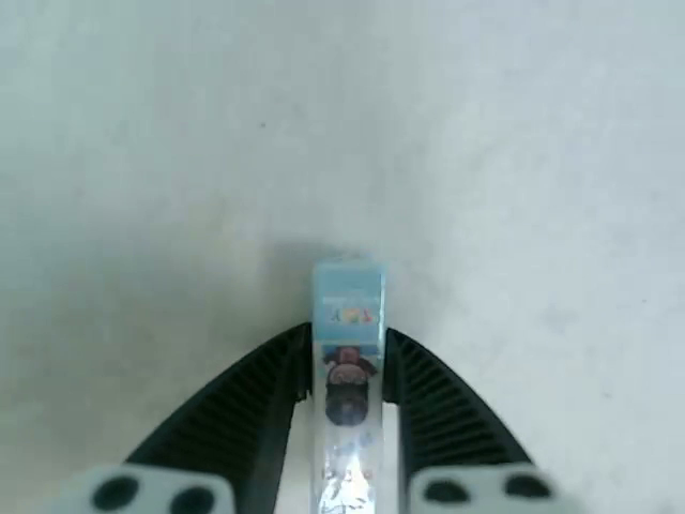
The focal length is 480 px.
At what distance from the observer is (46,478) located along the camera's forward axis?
0.475 feet

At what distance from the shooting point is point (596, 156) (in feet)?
0.477

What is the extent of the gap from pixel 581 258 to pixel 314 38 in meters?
0.103

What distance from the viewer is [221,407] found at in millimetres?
100

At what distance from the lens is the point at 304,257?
14.4 cm

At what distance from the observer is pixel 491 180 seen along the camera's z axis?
14.4 cm

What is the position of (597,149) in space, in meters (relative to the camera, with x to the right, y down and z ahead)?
(0.073, -0.032, 0.145)

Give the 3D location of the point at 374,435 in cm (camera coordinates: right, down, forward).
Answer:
(0.5, 4.6, 12.4)

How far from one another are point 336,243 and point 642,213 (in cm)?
9.5

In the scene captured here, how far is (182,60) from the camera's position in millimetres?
133

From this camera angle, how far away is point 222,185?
0.139m

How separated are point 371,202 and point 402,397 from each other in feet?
0.197

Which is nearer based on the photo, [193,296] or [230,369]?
[230,369]

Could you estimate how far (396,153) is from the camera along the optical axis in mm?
141

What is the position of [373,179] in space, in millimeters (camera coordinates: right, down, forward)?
(6, -23, 141)

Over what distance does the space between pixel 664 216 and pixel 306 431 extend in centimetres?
12.8

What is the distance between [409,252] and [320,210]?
3.0 cm

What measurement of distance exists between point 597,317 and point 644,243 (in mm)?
27

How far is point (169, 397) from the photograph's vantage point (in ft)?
0.477

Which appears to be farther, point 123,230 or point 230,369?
point 123,230
